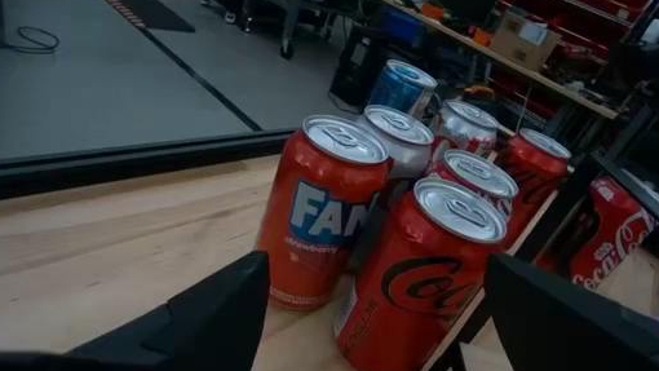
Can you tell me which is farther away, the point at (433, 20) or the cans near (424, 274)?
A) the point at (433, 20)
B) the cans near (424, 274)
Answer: A) the point at (433, 20)
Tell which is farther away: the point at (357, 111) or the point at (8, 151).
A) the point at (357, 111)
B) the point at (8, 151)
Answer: A) the point at (357, 111)
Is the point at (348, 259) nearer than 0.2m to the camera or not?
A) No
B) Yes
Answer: A) No
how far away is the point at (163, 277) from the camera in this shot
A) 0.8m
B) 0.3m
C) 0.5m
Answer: B) 0.3m
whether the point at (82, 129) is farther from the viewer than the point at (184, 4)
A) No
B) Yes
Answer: A) No
